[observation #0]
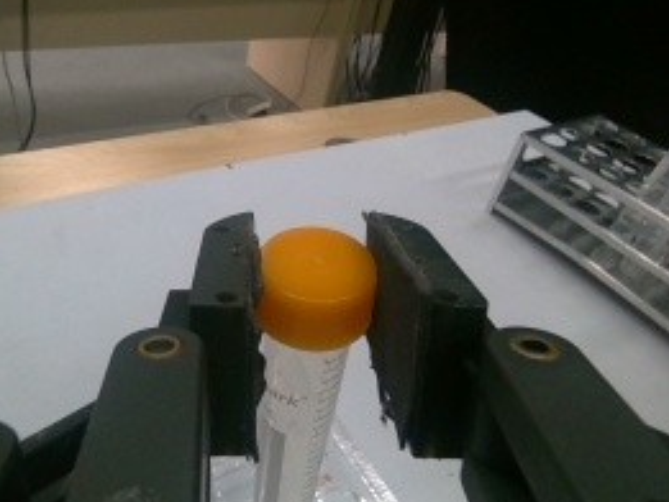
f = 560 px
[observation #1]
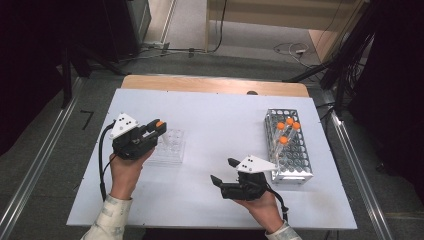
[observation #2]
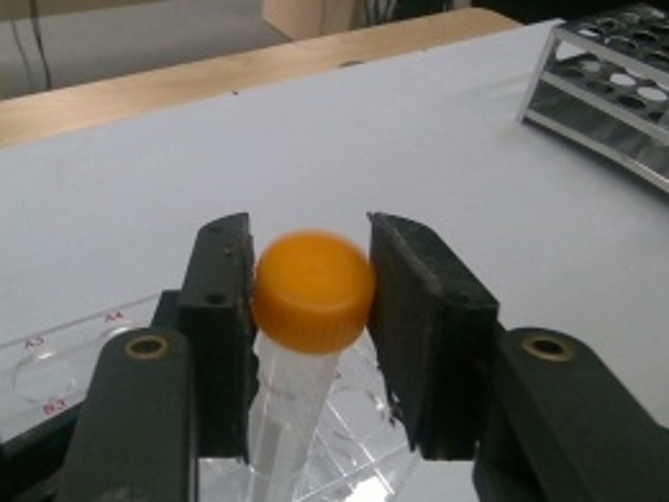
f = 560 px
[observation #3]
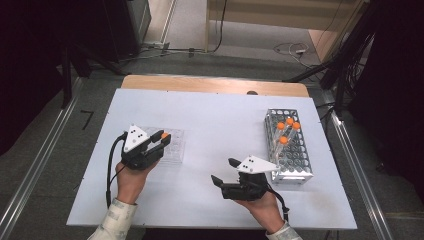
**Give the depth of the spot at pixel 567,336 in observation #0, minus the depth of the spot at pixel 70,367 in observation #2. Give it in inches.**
9.1 inches.

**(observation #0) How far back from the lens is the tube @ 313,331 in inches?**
3.7 inches.

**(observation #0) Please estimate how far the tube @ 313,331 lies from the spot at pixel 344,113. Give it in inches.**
21.7 inches.

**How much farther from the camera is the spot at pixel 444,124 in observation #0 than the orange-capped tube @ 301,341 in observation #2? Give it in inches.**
21.9 inches.

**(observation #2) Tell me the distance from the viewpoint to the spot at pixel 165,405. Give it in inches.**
2.3 inches.

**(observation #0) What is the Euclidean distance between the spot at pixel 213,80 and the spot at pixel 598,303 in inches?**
78.2 inches.

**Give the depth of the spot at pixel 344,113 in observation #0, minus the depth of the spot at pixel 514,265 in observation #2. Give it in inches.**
11.7 inches.

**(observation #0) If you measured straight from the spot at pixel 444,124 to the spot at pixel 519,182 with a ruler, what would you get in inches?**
8.6 inches.

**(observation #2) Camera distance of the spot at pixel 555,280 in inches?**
12.5 inches.

